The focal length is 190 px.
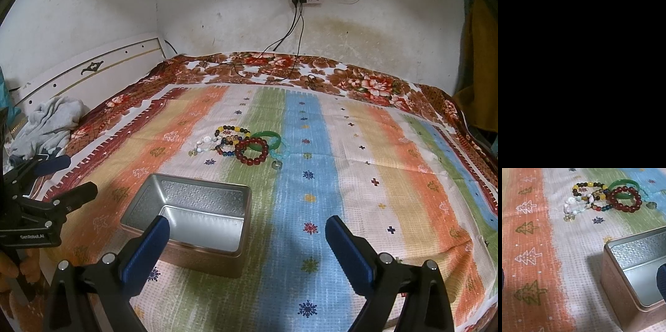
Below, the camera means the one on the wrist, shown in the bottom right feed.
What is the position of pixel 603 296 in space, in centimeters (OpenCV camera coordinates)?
(2.5, 6.0, 24.0)

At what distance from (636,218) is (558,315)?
234mm

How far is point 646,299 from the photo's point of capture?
9.32 inches

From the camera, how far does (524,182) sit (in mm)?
444

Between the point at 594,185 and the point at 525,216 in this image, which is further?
the point at 594,185

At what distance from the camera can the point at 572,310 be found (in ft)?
0.736

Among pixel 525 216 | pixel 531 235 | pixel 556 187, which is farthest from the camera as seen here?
pixel 556 187

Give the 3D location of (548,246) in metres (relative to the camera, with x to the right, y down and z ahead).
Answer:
(-0.057, -0.005, 0.301)

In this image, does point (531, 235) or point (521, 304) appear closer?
point (521, 304)

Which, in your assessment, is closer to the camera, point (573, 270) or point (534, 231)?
point (573, 270)

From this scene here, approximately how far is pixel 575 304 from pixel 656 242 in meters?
0.135

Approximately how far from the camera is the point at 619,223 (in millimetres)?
338

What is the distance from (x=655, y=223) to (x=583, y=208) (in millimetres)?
144

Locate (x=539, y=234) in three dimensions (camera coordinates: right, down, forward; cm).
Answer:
(-7.7, -2.5, 32.0)

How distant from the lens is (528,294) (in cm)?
23.5

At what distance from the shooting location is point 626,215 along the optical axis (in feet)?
1.180

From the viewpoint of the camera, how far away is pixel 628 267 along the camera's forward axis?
26.7 cm

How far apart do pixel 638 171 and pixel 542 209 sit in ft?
0.995

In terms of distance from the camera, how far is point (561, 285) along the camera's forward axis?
24.9 centimetres

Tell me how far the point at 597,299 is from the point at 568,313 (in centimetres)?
4.2

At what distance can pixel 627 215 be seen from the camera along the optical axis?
0.360 metres

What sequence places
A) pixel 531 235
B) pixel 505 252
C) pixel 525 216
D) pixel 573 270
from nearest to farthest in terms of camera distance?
1. pixel 573 270
2. pixel 505 252
3. pixel 531 235
4. pixel 525 216

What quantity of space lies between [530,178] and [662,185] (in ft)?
1.149
